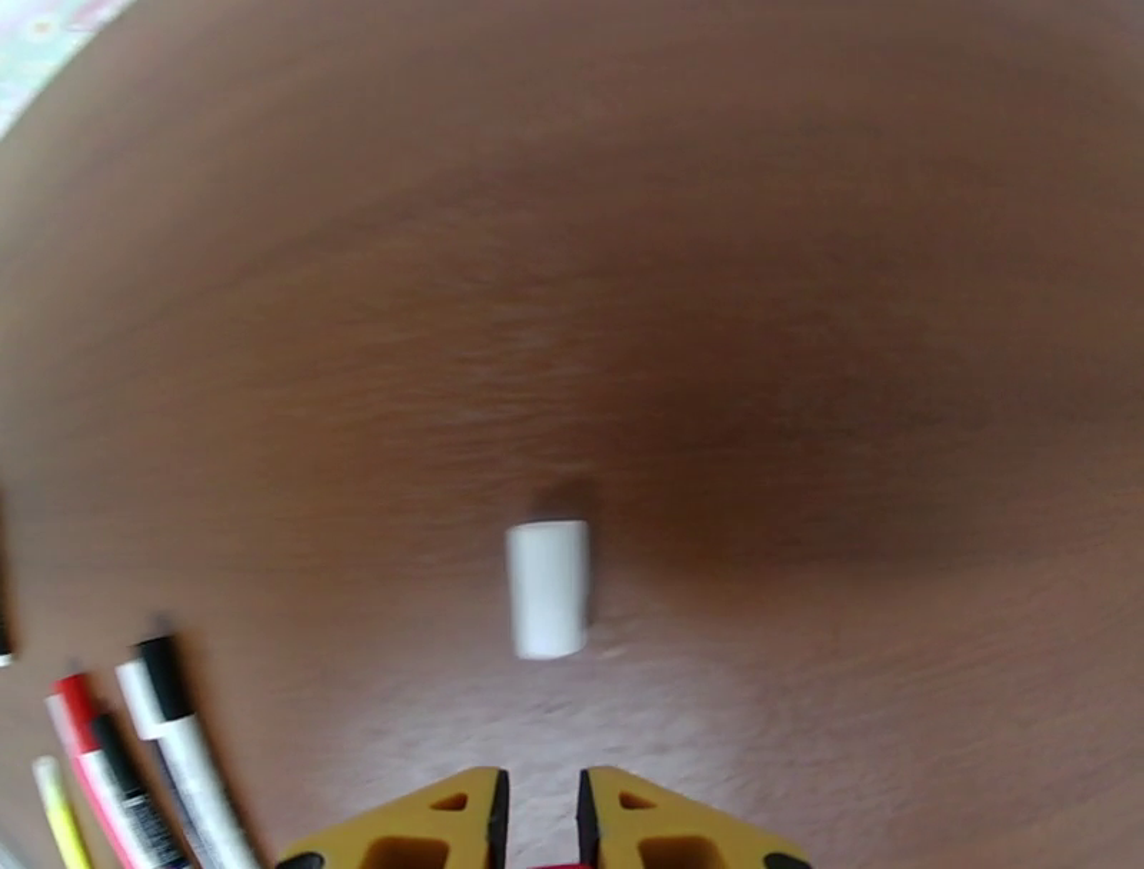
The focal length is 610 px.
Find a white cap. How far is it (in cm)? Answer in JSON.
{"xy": [545, 550], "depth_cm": 14.1}
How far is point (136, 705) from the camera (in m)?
0.181
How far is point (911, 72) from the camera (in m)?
0.122
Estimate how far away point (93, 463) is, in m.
0.199
